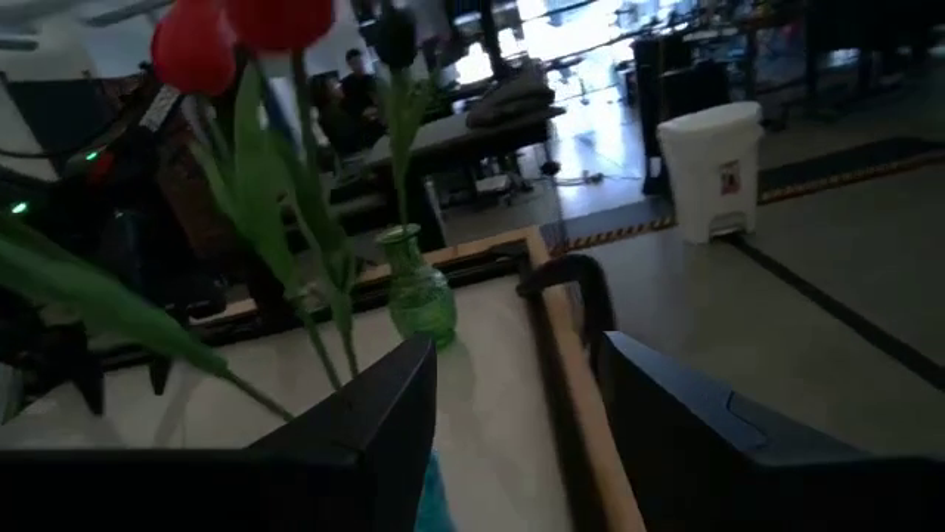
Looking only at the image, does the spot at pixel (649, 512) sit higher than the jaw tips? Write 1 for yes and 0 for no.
0

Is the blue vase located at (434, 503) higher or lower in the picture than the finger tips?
lower

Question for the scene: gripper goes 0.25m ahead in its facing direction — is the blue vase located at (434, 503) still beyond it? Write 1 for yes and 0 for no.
0

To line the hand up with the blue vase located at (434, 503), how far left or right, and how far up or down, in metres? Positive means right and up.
[-0.03, -0.16]

